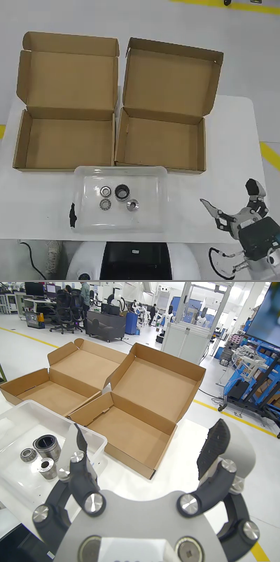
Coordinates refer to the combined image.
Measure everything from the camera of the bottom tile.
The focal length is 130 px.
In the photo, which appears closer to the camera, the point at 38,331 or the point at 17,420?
the point at 17,420

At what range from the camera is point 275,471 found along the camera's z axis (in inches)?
45.34

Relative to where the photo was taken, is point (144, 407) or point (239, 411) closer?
point (144, 407)

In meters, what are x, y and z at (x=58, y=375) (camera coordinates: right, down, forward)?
(-0.381, -0.216, 0.588)

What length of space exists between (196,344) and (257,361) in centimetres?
114.9

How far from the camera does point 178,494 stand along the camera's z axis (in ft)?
0.206

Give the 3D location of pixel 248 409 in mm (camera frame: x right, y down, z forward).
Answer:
(1650, -196, 1766)

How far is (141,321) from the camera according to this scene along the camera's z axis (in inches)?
178.31

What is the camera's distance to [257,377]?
5.877ft

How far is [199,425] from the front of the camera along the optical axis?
22.78 inches

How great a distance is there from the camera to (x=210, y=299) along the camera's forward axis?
1991 mm

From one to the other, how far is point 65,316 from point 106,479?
3.771 metres

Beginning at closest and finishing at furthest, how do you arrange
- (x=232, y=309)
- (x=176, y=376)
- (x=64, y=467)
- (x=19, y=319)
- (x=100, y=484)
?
(x=64, y=467) → (x=100, y=484) → (x=176, y=376) → (x=19, y=319) → (x=232, y=309)

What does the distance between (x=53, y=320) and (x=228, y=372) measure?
15.097 ft

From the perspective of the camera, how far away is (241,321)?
3.292 m

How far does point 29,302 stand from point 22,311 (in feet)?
2.310

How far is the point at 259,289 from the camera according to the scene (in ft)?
8.983
